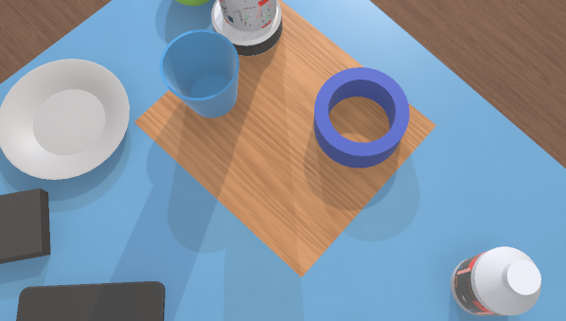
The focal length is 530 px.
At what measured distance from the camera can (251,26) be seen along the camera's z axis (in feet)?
2.013

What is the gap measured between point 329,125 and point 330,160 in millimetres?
55

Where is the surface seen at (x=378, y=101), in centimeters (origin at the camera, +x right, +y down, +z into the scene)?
(11.6, -7.1, 62.9)

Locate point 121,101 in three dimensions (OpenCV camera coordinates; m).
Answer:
(-0.188, -0.069, 0.632)

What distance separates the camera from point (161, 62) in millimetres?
572

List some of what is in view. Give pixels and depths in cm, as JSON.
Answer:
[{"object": "box", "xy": [13, 227], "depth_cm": 58.9}, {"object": "cup", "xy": [202, 71], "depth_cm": 64.2}, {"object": "plate", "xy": [62, 118], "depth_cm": 64.3}]

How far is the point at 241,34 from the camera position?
630 mm

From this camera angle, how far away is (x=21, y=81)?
2.109 feet

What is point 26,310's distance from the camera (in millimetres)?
577

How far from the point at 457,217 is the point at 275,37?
1.004 ft

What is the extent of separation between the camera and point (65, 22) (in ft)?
5.380

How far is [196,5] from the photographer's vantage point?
26.10 inches

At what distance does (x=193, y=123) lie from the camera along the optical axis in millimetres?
638
